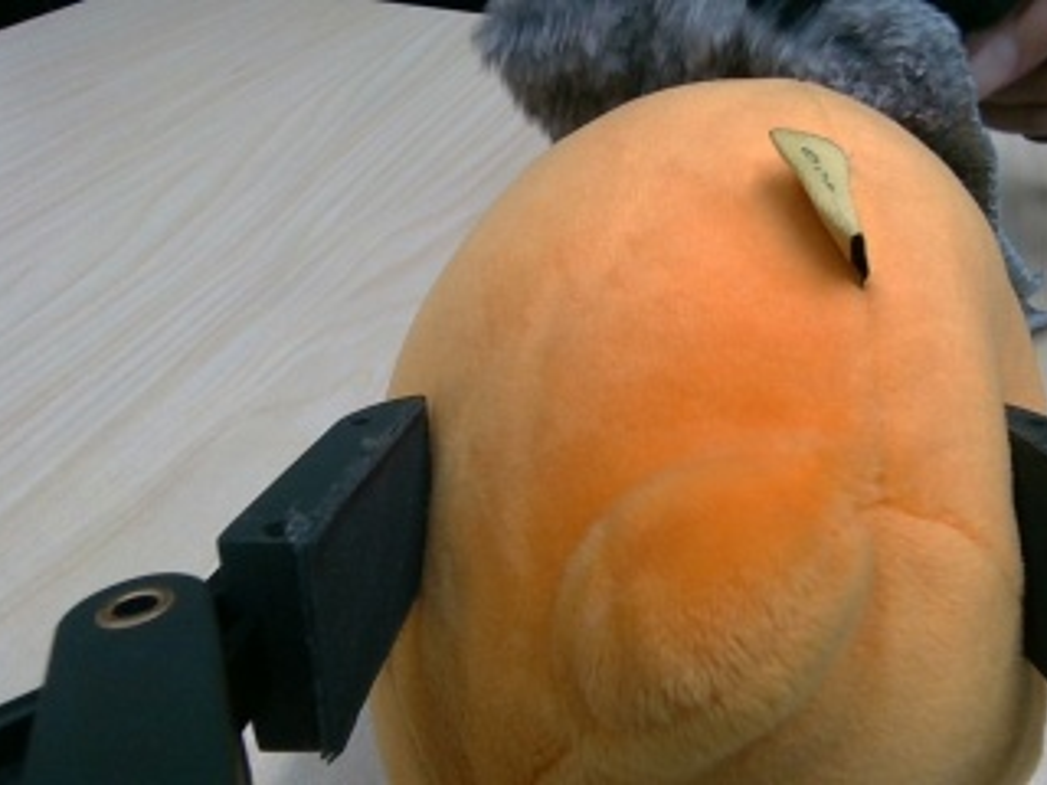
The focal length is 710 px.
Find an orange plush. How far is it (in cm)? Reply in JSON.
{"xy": [718, 606], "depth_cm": 6.4}
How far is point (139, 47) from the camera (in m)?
0.40
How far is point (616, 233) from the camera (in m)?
0.08
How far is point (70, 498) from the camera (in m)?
0.18
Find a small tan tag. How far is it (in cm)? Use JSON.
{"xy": [816, 155], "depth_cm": 7.9}
